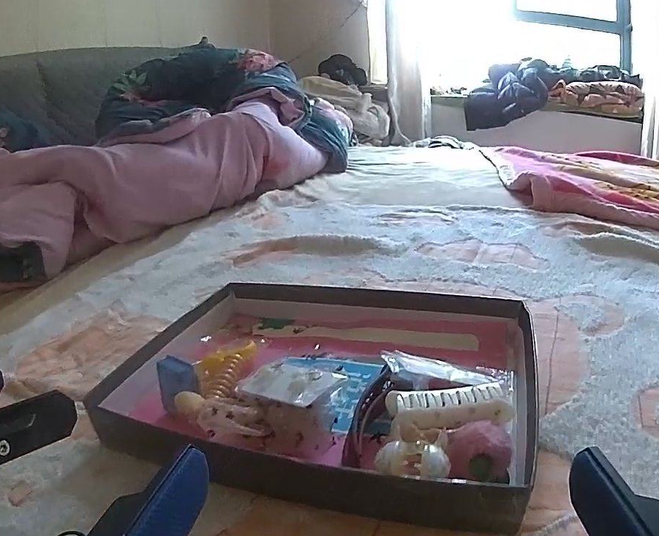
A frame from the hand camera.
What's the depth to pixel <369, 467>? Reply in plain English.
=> From the lens, pixel <369, 467> is about 24.4 cm away.
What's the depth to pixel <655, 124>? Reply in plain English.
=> From the lens, pixel <655, 124> is about 210.5 cm away.
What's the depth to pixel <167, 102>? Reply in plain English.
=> From the lens, pixel <167, 102> is about 128.0 cm away.
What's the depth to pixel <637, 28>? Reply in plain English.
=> From the lens, pixel <637, 28> is about 227.7 cm away.
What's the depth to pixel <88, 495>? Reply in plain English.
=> From the lens, pixel <88, 495> is about 24.0 cm away.
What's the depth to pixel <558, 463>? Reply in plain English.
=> From the lens, pixel <558, 463> is about 23.8 cm away.
